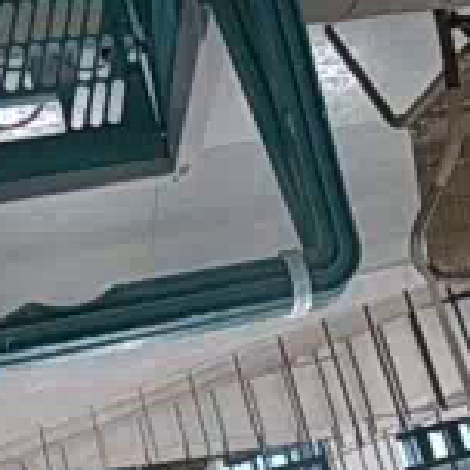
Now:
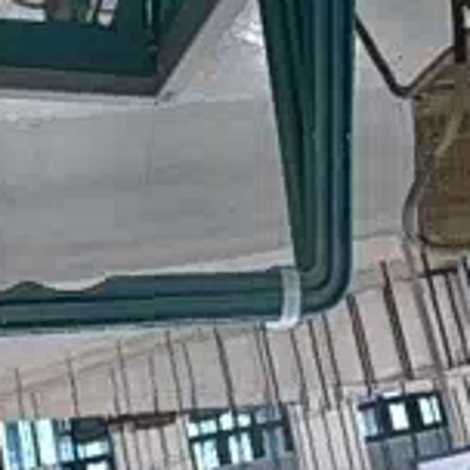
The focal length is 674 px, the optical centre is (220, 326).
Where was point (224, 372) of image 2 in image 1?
[253, 413]
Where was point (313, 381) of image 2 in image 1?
[345, 417]
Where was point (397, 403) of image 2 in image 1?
[435, 431]
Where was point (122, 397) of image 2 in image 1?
[151, 445]
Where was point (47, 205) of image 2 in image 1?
[59, 262]
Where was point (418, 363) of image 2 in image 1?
[452, 390]
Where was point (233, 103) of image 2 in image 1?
[234, 146]
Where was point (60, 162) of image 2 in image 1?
[66, 218]
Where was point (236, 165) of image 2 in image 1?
[244, 206]
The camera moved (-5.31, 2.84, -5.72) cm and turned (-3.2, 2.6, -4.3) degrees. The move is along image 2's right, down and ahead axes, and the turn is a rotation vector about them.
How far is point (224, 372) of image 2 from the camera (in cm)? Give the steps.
Same point in image 1: (253, 413)
Lens distortion: small
Without the rotation = (253, 413) rotated by (3.2, -2.6, 4.3) degrees = (217, 376)
Parallax in x = 217 - 224 = -7 px, too small to triangulate
Estimated depth ≈ 450.9 cm
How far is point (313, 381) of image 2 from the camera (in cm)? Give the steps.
Same point in image 1: (345, 417)
Lens distortion: small
Without the rotation = (345, 417) rotated by (3.2, -2.6, 4.3) degrees = (307, 386)
Parallax in x = 307 - 313 = -6 px, too small to triangulate
Estimated depth ≈ 457.7 cm
